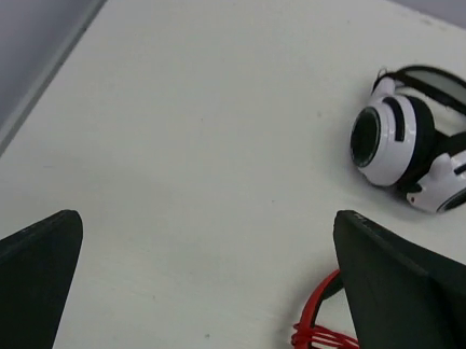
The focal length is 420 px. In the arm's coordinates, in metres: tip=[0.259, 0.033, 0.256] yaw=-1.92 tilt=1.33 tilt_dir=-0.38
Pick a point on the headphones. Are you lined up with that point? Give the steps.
Headphones: pixel (437, 170)
Where the gripper would land if lowered straight down: (179, 311)
Error right in the picture ≈ 0.232 m
Error up in the picture ≈ 0.120 m
Picture right, in the arm's axes = (cos(yaw), sin(yaw)) = (cos(-1.92), sin(-1.92)) = (-0.342, -0.940)
Picture up, in the arm's axes = (-sin(yaw), cos(yaw)) = (0.940, -0.342)
Move = error right × picture right + error up × picture up = 0.232 × (-0.342, -0.940) + 0.120 × (0.940, -0.342) = (0.033, -0.259) m
Goal = tip + move = (0.259, 0.033) + (0.033, -0.259) = (0.292, -0.226) m
Distance to move = √(0.033² + (-0.259)²) = 0.261 m
Lined up (within 0.02 m)? 0.261 ≥ 0.02, so no
